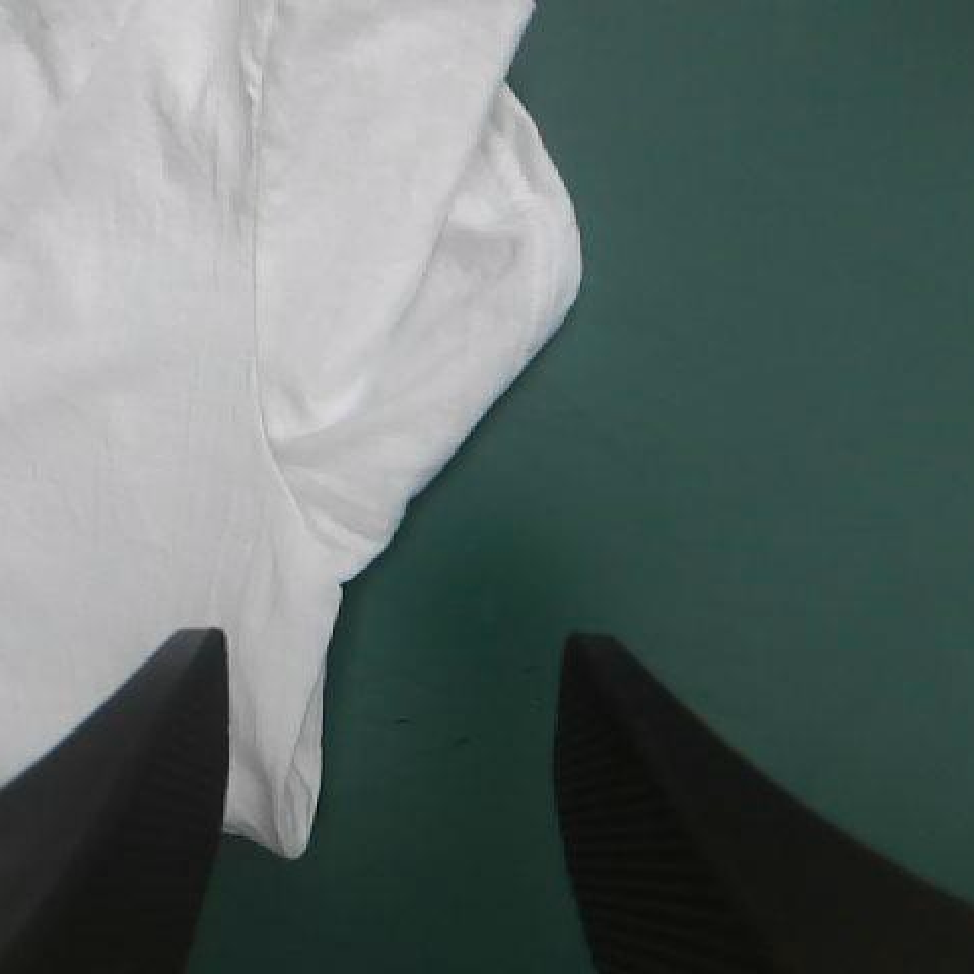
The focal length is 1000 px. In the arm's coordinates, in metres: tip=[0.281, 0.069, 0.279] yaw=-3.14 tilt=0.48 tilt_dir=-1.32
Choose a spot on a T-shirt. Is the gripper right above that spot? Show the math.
T-shirt: pixel (39, 303)
Spot straight below the gripper: (458, 603)
Gap right in the image ≈ -0.139 m
Gap up in the image ≈ 0.094 m
Image right, in the arm's axes = (cos(yaw), sin(yaw)) = (cos(-3.14), sin(-3.14)) = (-1.000, -0.002)
Image up, in the arm's axes = (-sin(yaw), cos(yaw)) = (0.002, -1.000)
Move = gap right × image right + gap up × image up = -0.139 × (-1.000, -0.002) + 0.094 × (0.002, -1.000) = (0.139, -0.094) m
Target = tip + move = (0.281, 0.069) + (0.139, -0.094) = (0.420, -0.025) m
Distance to move = √(0.139² + (-0.094)²) = 0.168 m
Lined up (within 0.02 m)? 0.168 ≥ 0.02, so no
